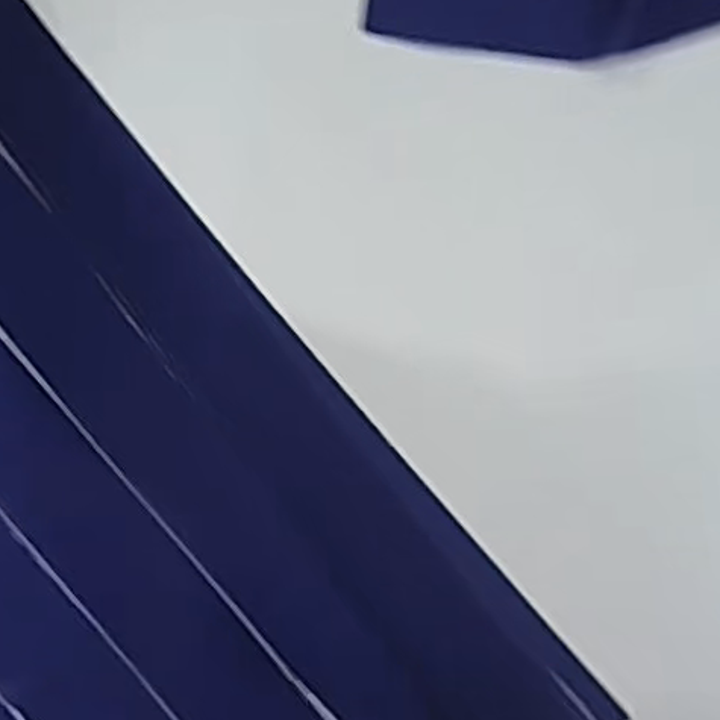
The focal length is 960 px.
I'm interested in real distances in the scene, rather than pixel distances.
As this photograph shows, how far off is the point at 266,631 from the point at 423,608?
0.086 metres

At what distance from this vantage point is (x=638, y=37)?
1.884 ft

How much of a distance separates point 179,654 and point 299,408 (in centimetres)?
14.4

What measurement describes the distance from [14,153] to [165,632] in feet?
0.883

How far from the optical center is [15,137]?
0.504 m

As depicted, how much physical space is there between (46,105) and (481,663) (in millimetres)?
379

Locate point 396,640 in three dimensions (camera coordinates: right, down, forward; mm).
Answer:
(18, 152, 517)

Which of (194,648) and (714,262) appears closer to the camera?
(194,648)

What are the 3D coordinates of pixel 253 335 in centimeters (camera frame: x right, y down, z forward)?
(-5.9, -1.3, 51.4)

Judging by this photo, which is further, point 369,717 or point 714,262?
point 714,262

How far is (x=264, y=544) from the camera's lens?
0.513m

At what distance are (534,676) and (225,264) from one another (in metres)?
0.271

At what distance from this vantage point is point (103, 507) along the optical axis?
1.612 feet

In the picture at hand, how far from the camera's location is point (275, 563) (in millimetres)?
514

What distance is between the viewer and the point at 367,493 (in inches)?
20.53

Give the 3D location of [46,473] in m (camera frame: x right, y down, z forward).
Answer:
(-0.168, 0.061, 0.492)

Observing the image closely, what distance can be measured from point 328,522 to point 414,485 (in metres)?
0.051

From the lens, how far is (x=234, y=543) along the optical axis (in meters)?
0.509

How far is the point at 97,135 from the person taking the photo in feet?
1.673

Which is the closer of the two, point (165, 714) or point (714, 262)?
point (165, 714)

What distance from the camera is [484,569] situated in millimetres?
520
